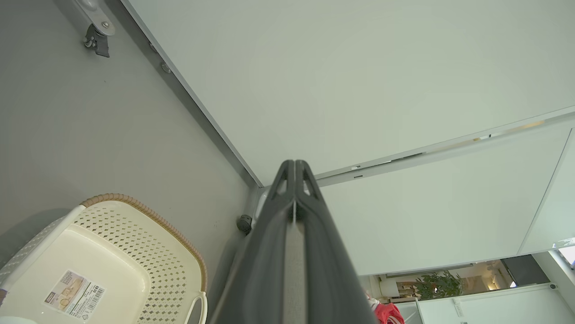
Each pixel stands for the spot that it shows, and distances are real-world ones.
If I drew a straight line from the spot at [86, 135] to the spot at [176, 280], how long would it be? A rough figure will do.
37cm
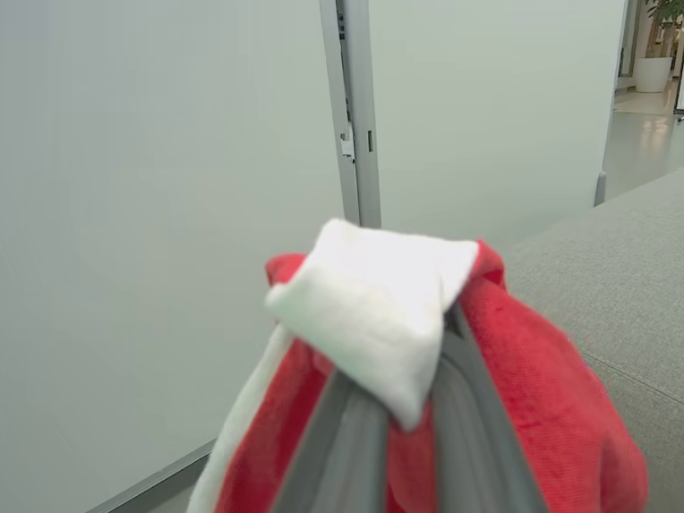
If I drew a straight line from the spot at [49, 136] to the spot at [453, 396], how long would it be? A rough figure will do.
55cm
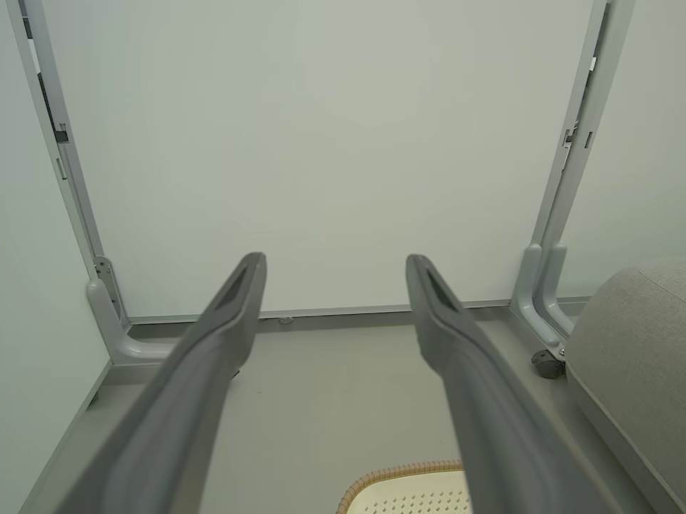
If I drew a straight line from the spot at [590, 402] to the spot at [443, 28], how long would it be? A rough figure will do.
69cm
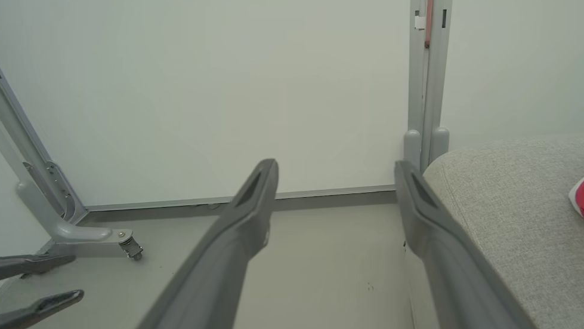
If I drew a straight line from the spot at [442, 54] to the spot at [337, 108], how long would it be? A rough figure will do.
25cm
